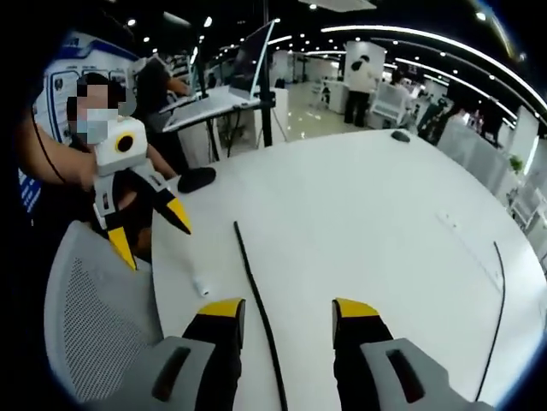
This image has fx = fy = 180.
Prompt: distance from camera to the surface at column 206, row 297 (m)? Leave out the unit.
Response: 0.217

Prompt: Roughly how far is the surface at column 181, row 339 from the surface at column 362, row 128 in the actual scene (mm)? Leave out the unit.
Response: 3571

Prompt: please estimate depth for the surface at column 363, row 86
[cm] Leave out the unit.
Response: 222.9

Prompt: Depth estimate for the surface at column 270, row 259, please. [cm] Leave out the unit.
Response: 26.2

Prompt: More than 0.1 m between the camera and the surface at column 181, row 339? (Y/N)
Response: N

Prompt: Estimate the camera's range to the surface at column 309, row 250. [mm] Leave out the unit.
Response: 272

